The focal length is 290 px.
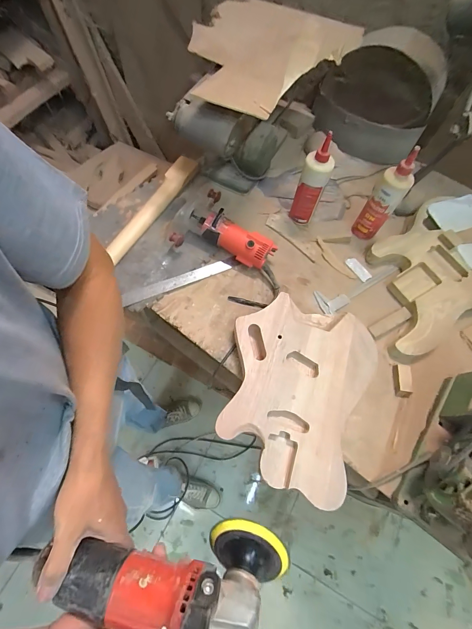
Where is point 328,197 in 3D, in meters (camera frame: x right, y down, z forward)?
(0.263, -0.333, 0.814)

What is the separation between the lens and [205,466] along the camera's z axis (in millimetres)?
1145

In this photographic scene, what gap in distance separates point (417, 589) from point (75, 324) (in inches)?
56.70

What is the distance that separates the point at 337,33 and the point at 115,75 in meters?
0.98

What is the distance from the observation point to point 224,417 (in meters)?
0.54

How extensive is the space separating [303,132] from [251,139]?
1.064 ft

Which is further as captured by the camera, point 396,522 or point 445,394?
point 396,522

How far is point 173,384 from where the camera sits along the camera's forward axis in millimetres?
1254

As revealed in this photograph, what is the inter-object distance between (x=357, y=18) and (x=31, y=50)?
1.15 metres

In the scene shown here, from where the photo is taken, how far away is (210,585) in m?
0.28

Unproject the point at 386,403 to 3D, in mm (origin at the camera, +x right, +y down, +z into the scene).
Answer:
(321, 191, 614)

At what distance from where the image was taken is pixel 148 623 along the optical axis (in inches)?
10.67

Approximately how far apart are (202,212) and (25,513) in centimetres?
65.6

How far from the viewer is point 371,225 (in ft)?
2.40

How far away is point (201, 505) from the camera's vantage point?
1073mm

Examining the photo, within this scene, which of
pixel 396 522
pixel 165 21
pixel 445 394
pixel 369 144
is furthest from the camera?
pixel 396 522

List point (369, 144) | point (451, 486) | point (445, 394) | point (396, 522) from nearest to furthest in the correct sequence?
point (451, 486) < point (445, 394) < point (369, 144) < point (396, 522)

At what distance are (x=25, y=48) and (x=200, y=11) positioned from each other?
2.272 feet

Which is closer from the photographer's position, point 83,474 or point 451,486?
point 83,474

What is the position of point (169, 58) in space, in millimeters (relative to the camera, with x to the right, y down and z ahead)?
(-249, -969, 1084)

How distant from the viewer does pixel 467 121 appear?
581 mm

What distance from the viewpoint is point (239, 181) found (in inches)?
31.50

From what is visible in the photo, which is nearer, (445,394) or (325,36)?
(445,394)
